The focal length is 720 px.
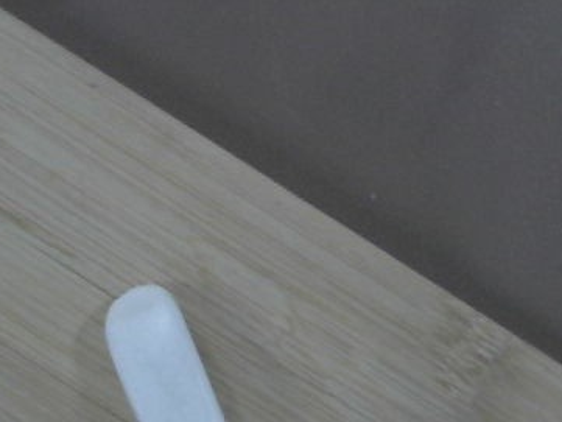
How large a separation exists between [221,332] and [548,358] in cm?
7.5

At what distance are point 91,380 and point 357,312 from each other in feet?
0.21

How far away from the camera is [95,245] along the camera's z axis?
16.3 centimetres

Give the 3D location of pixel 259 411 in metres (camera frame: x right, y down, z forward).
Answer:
(-0.005, 0.046, 0.163)

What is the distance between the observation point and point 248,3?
0.18 meters

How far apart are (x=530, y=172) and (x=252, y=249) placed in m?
0.07

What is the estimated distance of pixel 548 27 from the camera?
0.600 feet

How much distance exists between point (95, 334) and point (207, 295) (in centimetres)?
2.7

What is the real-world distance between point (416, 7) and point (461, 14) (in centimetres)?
1.1

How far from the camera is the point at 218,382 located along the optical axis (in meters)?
0.16

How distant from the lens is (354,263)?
0.17m

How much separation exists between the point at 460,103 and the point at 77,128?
0.09 meters

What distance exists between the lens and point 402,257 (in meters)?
0.18

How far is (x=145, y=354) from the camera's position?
0.490ft

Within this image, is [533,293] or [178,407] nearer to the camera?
[178,407]

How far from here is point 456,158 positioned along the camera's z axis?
0.593 feet

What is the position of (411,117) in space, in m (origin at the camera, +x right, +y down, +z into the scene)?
(0.032, -0.023, 0.181)

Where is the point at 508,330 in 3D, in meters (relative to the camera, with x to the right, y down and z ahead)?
(0.052, 0.027, 0.166)

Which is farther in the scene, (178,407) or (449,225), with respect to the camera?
(449,225)

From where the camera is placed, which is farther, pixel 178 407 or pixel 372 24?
pixel 372 24

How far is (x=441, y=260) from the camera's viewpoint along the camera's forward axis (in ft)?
0.59
